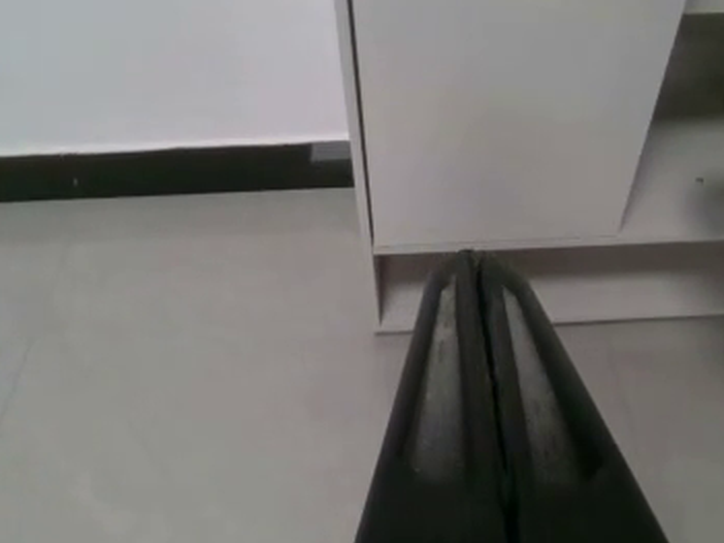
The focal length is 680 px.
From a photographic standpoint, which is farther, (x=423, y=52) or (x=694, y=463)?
(x=694, y=463)

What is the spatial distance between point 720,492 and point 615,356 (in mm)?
154

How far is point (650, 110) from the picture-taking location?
0.47 metres

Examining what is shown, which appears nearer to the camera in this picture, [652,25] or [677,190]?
[652,25]

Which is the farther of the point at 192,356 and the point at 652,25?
the point at 192,356

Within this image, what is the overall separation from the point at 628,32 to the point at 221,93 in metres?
0.43

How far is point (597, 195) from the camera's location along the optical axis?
0.53 metres

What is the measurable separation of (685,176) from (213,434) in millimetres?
490

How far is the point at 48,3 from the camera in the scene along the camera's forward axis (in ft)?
2.15

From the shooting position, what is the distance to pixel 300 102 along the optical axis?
72.4 cm

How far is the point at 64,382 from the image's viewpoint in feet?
2.14

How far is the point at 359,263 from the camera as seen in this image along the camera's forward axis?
72.3cm

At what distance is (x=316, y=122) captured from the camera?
742 mm

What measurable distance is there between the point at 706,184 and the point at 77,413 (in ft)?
2.01

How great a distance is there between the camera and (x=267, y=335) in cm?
67.2

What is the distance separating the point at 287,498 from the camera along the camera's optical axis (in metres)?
0.56

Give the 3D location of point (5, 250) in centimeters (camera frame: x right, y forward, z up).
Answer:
(-38.7, 76.2, 2.1)

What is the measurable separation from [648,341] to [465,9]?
1.288ft

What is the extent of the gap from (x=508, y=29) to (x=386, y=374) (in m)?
0.34

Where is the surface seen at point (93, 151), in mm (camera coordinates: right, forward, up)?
(-292, 764, 130)

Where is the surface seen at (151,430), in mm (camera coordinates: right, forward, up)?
(-189, 616, -144)
